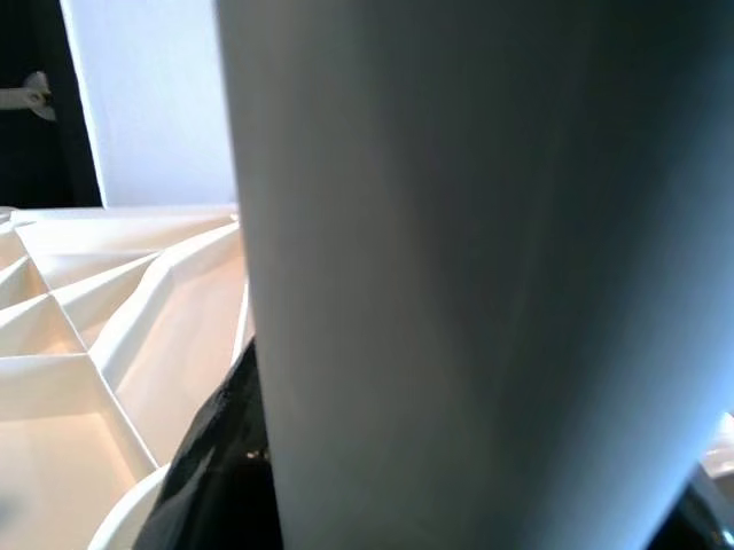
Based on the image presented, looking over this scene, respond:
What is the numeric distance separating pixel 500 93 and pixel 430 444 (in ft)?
0.138

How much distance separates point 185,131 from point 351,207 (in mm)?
497

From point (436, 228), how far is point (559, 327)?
0.058ft

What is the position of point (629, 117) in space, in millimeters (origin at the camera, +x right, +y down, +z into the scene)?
(25, -14, 43)

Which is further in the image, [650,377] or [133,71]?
[133,71]

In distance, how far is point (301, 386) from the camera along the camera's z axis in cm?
6.4

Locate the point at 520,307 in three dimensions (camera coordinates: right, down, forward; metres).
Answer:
(0.017, 0.004, 0.051)

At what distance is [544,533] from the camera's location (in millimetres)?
60

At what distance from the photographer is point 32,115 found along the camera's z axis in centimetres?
56.0

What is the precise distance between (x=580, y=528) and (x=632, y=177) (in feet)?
0.151

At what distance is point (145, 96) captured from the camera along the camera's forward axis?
18.69 inches

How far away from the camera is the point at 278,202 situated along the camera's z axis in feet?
0.184

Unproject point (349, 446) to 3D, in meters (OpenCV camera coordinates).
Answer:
(-0.002, 0.024, 0.063)

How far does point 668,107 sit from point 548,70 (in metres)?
0.011

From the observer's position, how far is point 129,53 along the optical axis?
46.4cm

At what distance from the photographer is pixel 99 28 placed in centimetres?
45.7

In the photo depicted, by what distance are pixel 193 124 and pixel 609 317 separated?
0.507 m

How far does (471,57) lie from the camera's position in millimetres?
41

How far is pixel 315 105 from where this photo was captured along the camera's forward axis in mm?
49

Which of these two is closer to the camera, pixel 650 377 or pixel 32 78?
pixel 650 377
